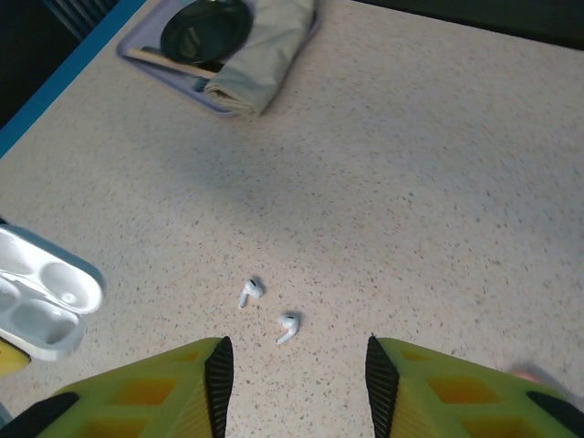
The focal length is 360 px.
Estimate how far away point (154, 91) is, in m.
0.557
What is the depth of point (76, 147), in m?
0.550
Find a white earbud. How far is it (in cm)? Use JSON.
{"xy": [288, 319], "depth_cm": 35.8}
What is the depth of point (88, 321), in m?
0.425
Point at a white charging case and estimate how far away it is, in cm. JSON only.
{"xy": [49, 287], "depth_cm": 16.2}
